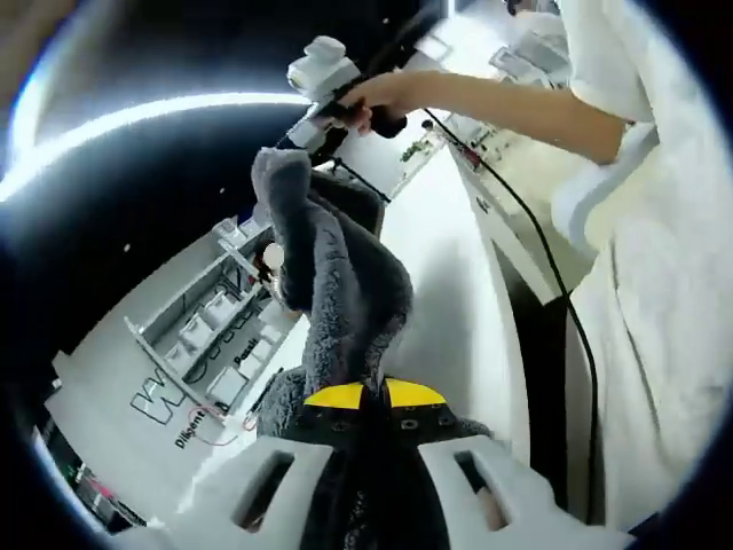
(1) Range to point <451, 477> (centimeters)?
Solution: 4.3 centimeters
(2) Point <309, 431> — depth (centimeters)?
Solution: 6.5 centimeters
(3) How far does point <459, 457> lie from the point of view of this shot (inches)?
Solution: 2.0 inches
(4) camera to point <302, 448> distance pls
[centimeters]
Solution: 5.3 centimeters
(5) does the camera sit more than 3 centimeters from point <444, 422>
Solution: Yes
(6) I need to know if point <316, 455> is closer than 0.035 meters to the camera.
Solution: No
